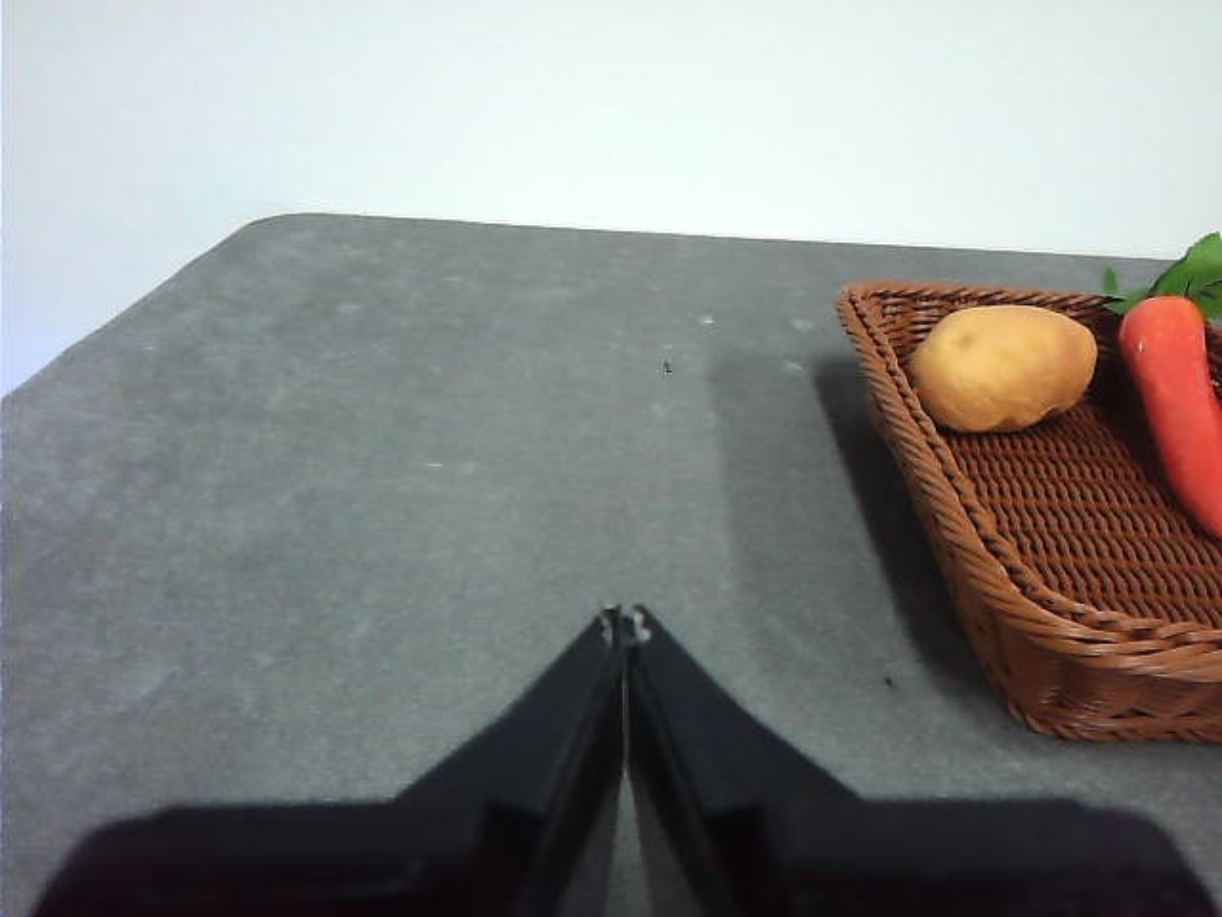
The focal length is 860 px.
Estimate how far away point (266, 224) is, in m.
0.698
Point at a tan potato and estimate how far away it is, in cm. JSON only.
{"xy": [995, 367], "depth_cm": 39.7}
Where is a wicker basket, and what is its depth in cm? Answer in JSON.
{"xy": [1083, 581], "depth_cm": 32.9}
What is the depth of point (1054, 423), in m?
0.439
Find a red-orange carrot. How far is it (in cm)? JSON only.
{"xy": [1165, 352], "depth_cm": 41.1}
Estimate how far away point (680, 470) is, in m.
0.396
